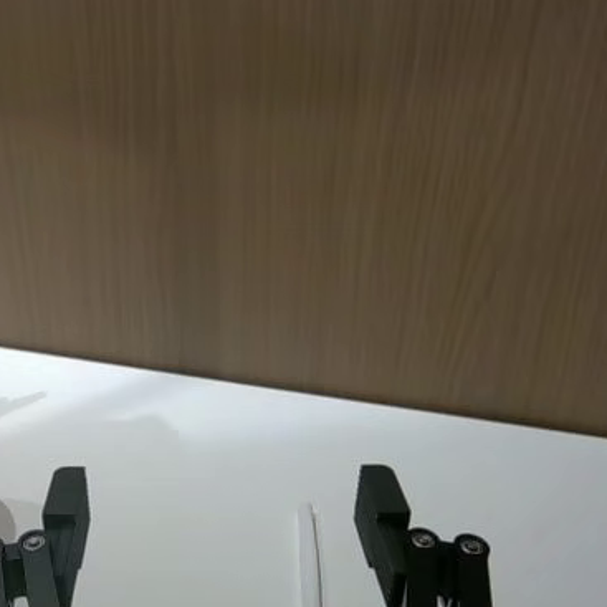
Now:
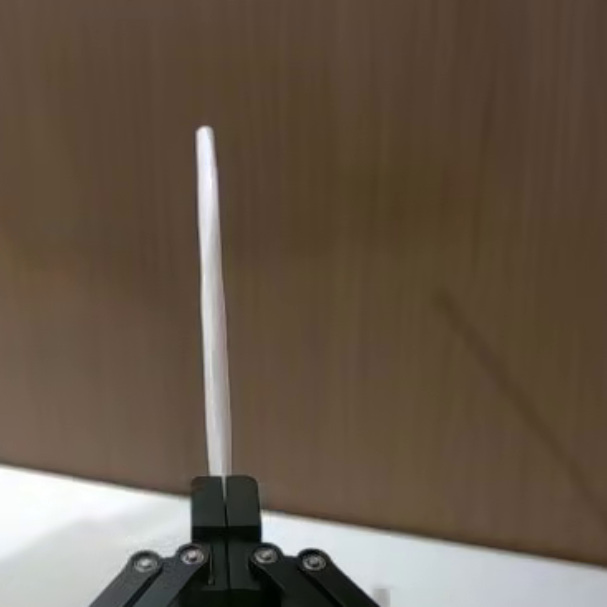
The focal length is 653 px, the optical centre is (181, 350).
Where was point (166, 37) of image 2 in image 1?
out of view
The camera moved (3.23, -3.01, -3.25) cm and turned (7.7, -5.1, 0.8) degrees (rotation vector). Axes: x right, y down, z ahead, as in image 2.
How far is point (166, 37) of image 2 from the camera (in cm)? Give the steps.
Same point in image 1: out of view, so can't triangulate
Depth by eye ≈ 38.7 cm
